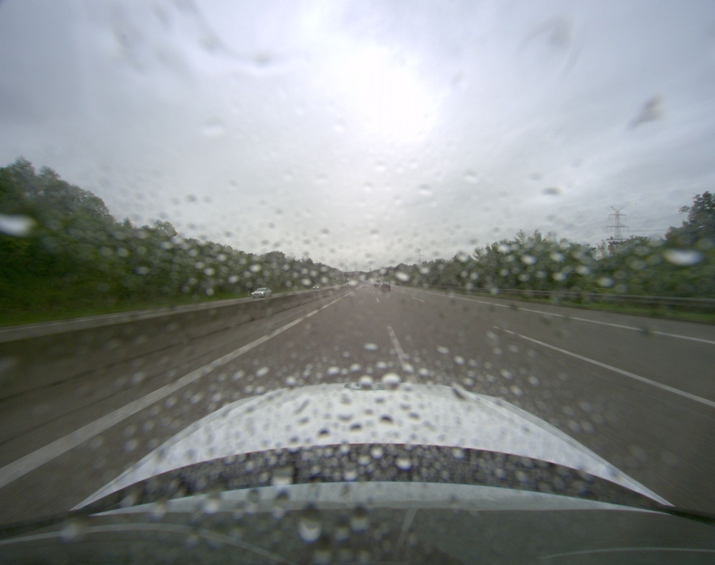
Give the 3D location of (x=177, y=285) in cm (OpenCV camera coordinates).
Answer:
(-2718, 66, 3927)

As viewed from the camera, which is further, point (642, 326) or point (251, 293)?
point (251, 293)

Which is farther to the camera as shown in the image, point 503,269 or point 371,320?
point 503,269

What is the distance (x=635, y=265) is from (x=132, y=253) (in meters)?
50.6

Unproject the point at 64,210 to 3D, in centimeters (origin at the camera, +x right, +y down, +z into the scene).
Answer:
(-5089, -1179, 4562)

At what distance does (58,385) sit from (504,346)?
8438 mm

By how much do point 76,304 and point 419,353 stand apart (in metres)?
34.4

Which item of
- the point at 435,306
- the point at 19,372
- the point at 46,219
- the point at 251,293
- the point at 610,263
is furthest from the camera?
the point at 251,293

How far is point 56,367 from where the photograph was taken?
4395 millimetres

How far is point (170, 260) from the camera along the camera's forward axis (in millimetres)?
35336

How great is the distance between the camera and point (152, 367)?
5224 mm

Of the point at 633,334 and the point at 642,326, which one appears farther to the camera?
the point at 642,326

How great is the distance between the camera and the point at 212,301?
128 feet

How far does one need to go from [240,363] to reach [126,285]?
34986 millimetres

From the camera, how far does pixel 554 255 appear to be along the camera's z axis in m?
23.7

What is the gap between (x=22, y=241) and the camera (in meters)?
22.6

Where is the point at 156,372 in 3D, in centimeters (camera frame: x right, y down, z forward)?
(-375, 164, 487)

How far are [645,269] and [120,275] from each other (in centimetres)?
4662

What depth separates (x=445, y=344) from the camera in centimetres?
649

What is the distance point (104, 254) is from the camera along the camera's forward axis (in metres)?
33.5

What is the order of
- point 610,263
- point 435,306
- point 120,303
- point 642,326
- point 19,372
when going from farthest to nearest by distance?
point 120,303
point 610,263
point 435,306
point 642,326
point 19,372

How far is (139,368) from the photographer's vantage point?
5.00 metres

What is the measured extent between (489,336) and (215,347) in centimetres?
715
